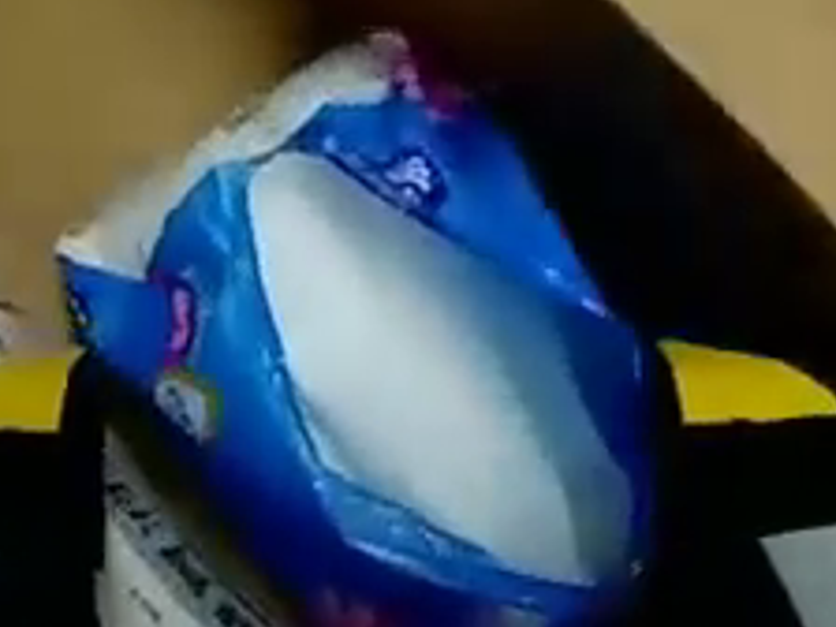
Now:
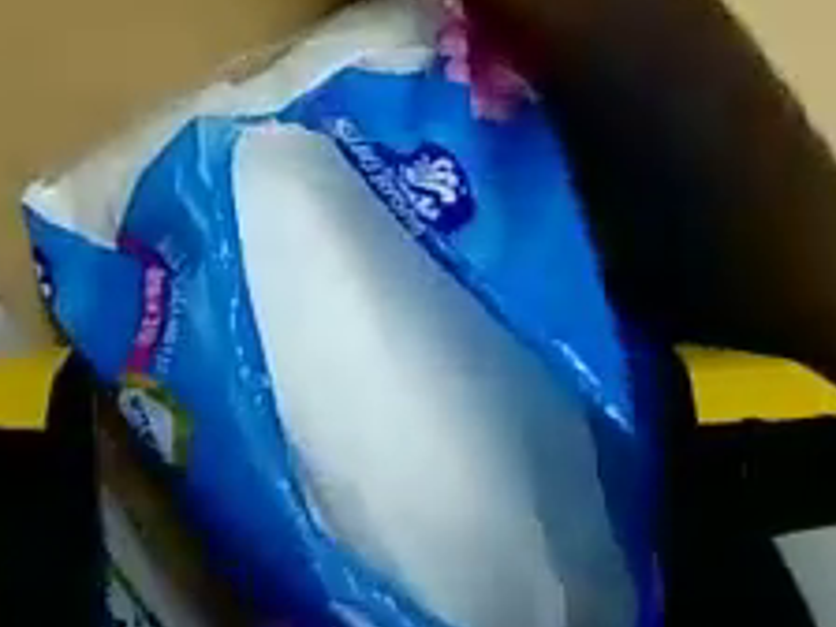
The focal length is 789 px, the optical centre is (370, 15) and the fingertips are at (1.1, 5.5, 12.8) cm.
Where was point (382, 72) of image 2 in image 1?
[355, 104]
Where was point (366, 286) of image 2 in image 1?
[359, 256]
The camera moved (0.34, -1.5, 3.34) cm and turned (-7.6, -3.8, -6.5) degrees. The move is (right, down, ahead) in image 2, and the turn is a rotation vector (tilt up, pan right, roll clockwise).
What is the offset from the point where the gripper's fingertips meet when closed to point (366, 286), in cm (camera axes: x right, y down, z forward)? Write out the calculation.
Same point in image 1: (359, 256)
Lens distortion: small
With the camera's turn undone = (359, 256) rotated by (7.6, 3.8, 6.5) degrees = (390, 146)
Shift in y = 146 − 286 = -140 px
Pixels from centre = 146 − 15 = 131 px
Depth = (focal length × move down − pixels from centre × move ahead) ÷ shift = (789 × (-1.5) − 131 × 3.34) ÷ (-140) = (-1183.5 − 437.54) ÷ (-140) = -1621.04 ÷ (-140) = 11.6 cm
Right of the camera ≈ -0.1 cm
Down from the camera ≈ 4.2 cm
From the fingertips = (right, down, depth) − fingertips = (-0.1, 4.2, 11.6) − (1.1, 5.5, 12.8) = (-1.2, -1.3, -1.2) cm
Is that point where the fingertips would close? maybe
